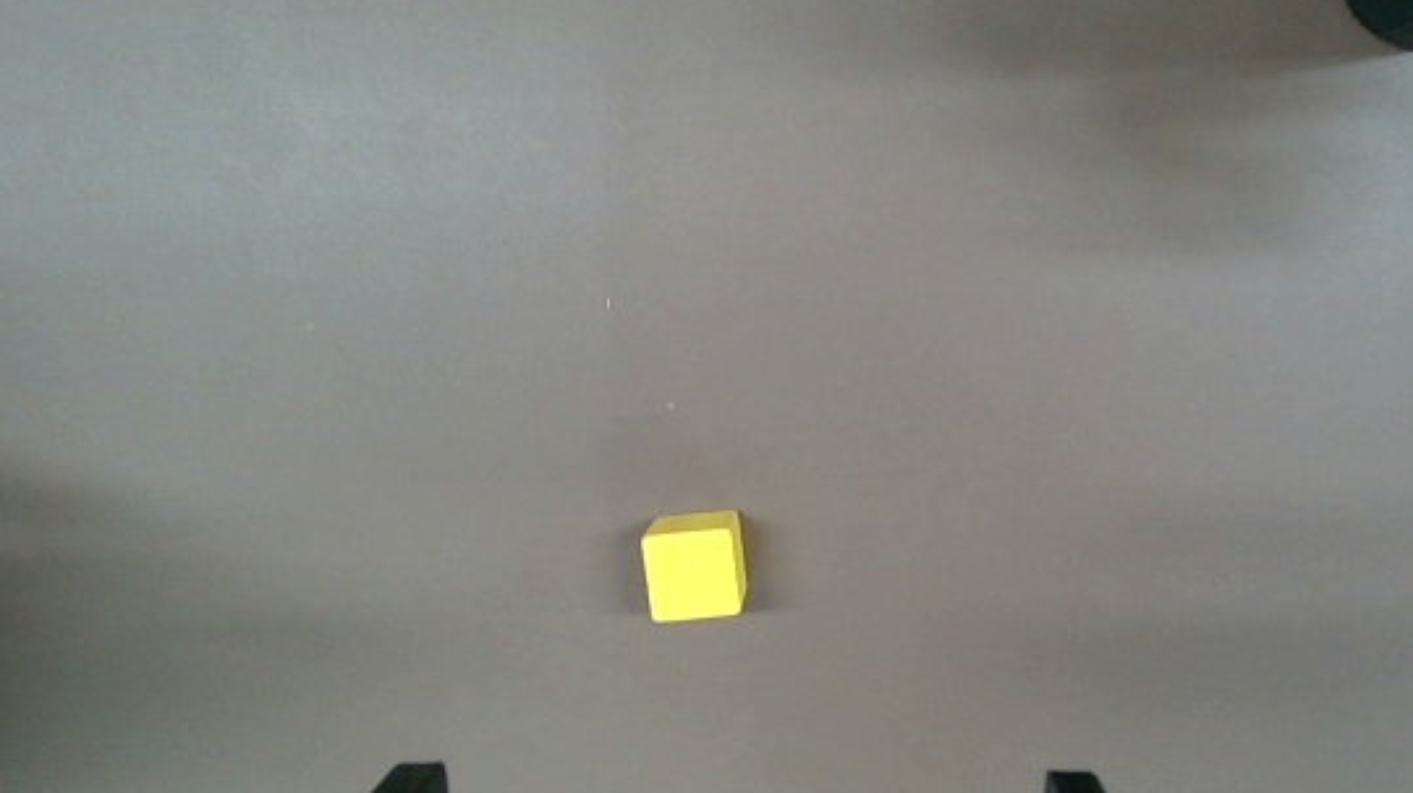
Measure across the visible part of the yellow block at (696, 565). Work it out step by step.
Actual size ≈ 5.5 cm
Endpoints: (644, 571), (745, 561)
Size in pixels = √((745 - 644)² + (571 - 561)²) = 101 px
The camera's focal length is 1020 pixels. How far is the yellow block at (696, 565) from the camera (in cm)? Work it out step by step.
Distance = focal length · actual size / size in pixels = 1020 · 5.5 / 101 = 55.5 cm
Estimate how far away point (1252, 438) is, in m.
0.584
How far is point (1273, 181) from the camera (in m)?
0.562
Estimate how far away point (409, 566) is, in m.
0.602
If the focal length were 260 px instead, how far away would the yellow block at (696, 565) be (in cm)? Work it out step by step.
Distance = focal length · actual size / size in pixels = 260 · 5.5 / 101 = 14.2 cm
